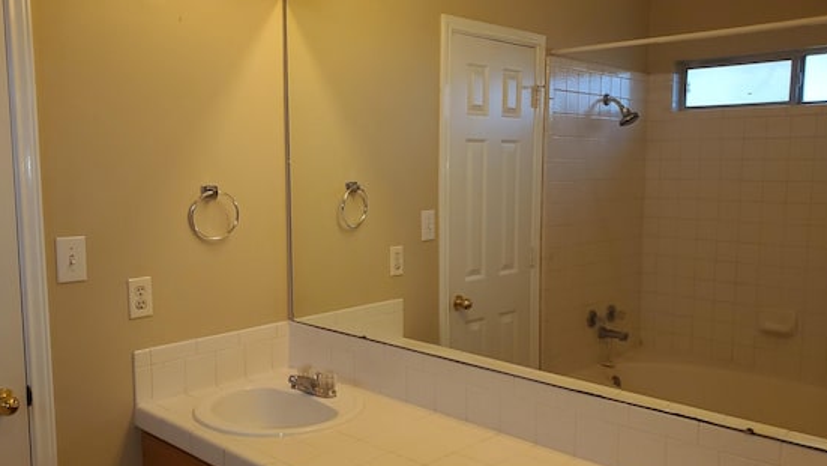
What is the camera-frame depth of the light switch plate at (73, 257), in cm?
180.9
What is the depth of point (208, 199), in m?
2.068
